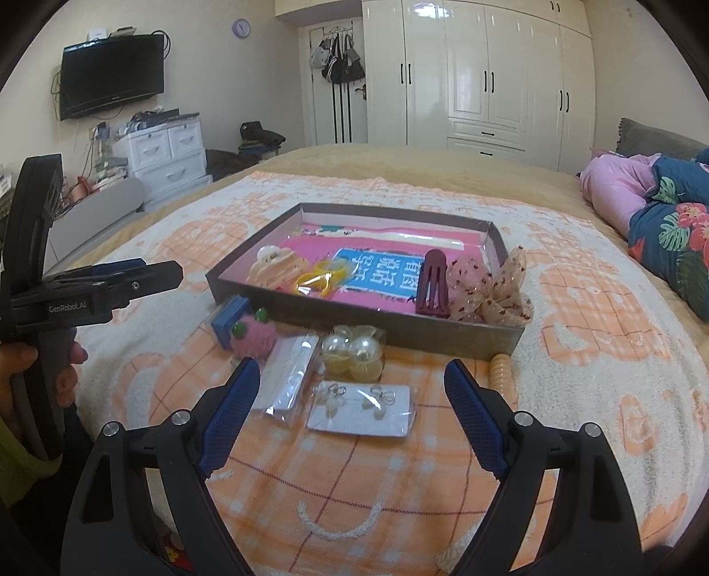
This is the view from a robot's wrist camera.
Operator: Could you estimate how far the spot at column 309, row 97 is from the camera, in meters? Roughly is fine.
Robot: 2.79 meters
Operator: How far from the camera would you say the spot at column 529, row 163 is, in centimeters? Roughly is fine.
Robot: 204 centimeters
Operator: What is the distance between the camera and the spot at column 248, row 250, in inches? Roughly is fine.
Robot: 13 inches
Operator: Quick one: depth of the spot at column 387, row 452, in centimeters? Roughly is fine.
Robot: 14 centimeters
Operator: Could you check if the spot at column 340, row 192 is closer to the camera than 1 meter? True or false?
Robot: True
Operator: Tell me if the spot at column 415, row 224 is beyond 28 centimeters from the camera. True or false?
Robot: True
